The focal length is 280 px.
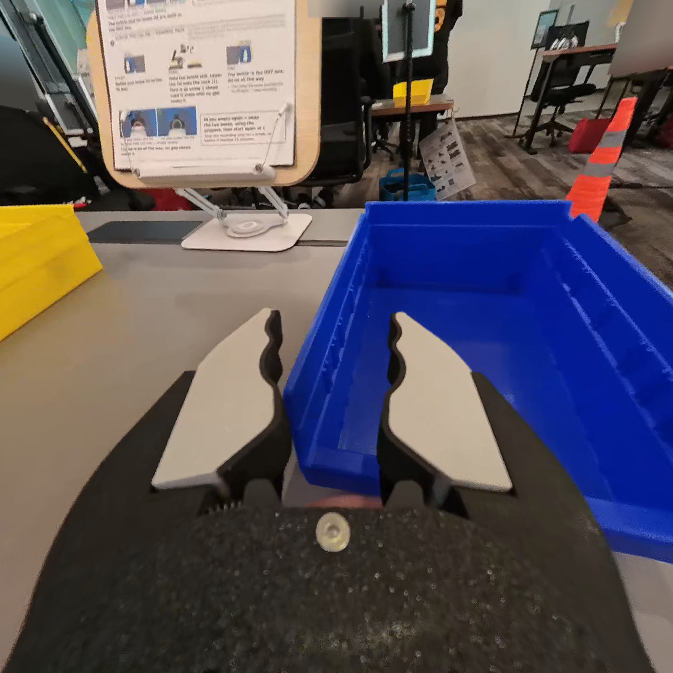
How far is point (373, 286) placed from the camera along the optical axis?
377 mm

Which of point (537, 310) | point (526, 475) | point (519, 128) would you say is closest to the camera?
point (526, 475)

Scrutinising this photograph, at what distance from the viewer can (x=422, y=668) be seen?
0.036 meters

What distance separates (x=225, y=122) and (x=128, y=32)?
0.589 ft

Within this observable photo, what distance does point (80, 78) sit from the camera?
1936mm

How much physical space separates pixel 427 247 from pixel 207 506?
35.2 centimetres

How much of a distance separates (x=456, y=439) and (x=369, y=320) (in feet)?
0.872

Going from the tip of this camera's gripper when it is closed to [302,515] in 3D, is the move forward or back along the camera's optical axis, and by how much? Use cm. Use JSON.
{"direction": "back", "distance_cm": 9.2}

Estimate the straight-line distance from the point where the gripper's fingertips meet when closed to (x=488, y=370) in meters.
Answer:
0.194

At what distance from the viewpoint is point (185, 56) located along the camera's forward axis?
0.382 m

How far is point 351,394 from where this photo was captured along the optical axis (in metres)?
0.258

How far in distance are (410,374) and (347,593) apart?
5.8 cm

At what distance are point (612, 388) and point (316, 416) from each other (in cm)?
20.6

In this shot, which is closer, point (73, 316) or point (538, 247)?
point (538, 247)

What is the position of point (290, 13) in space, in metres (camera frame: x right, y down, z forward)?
(-0.057, -0.402, 0.351)

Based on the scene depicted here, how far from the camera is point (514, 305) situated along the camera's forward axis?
1.084 ft

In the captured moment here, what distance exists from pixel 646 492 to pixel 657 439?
31 millimetres

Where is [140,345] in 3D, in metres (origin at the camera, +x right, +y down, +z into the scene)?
(-0.232, 0.011, 0.334)

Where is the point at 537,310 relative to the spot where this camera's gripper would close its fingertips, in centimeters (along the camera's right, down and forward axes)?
(22.2, -1.8, 16.8)

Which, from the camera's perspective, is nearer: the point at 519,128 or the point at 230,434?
the point at 230,434

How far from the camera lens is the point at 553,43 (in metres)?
3.128

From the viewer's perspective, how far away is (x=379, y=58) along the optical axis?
57.43 inches

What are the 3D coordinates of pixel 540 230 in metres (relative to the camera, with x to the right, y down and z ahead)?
(0.223, -0.115, 0.308)

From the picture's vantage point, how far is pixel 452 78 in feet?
14.814

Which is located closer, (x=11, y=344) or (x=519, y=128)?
(x=11, y=344)

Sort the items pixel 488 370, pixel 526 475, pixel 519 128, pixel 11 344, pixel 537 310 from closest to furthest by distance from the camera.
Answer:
pixel 526 475 < pixel 488 370 < pixel 537 310 < pixel 11 344 < pixel 519 128

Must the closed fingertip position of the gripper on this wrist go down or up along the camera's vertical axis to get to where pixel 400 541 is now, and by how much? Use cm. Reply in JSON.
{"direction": "down", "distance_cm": 4.5}
